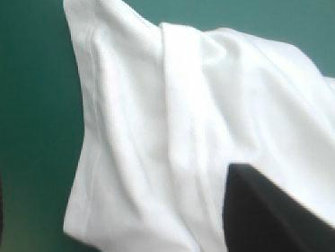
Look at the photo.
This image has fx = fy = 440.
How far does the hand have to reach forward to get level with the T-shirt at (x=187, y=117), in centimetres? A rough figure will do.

16 centimetres

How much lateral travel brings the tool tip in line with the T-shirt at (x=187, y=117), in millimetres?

Right: 49 millimetres

